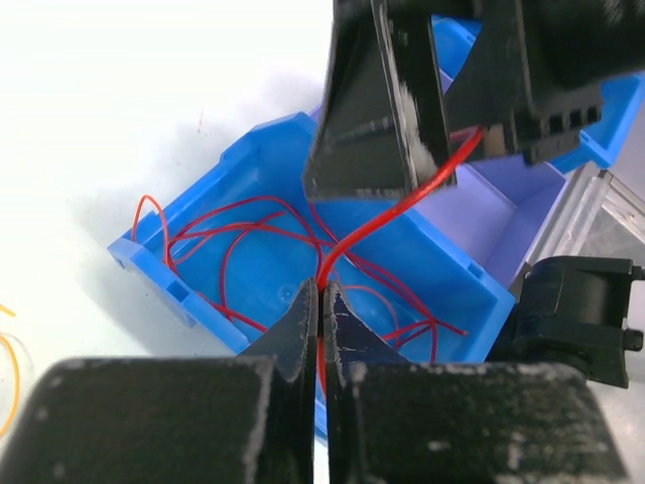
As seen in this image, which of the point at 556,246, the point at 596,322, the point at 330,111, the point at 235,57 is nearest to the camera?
the point at 330,111

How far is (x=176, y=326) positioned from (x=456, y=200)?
0.31m

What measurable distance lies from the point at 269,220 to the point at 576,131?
0.845ft

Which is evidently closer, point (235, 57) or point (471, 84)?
point (471, 84)

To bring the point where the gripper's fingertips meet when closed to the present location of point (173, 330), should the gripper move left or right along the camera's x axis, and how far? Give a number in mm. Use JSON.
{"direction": "left", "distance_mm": 119}

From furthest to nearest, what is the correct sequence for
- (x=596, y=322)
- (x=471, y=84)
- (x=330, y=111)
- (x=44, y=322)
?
1. (x=44, y=322)
2. (x=596, y=322)
3. (x=471, y=84)
4. (x=330, y=111)

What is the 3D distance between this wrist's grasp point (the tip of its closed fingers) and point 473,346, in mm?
154

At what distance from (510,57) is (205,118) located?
32.3 centimetres

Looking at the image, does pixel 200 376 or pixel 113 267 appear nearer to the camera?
pixel 200 376

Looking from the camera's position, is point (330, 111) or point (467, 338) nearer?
point (330, 111)

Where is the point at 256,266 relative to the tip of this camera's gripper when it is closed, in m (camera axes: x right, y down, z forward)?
(-0.059, 0.001, 0.195)

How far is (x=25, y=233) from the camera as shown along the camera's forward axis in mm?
304

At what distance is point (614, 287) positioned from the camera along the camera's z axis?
0.851 ft

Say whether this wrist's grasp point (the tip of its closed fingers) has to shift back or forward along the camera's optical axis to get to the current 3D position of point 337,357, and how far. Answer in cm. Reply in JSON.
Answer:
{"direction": "back", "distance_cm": 6.9}

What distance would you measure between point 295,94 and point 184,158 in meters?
0.14

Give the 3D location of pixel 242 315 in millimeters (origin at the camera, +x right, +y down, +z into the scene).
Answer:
(-69, 58, 326)

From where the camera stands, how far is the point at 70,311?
0.30 m

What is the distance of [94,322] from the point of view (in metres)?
0.30

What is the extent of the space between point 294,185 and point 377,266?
3.99 inches

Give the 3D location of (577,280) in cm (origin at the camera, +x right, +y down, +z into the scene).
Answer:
(17.4, 2.5, 26.9)

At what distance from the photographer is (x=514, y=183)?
428 millimetres

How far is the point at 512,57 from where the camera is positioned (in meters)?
0.12

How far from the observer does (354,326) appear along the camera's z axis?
0.10 m

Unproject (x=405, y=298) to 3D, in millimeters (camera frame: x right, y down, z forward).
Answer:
(72, 48, 355)

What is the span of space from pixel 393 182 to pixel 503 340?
9.52 inches

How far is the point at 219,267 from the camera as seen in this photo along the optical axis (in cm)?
33.4

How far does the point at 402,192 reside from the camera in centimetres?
13.0
